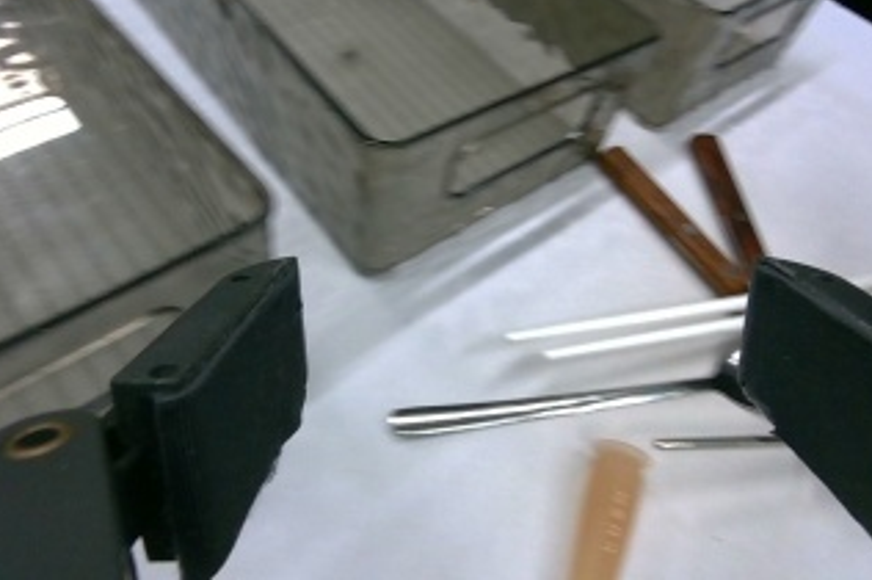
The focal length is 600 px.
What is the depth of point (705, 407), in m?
0.241
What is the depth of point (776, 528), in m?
0.216
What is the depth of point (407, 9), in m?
0.368
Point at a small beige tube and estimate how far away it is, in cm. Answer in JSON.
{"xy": [622, 462], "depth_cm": 20.6}
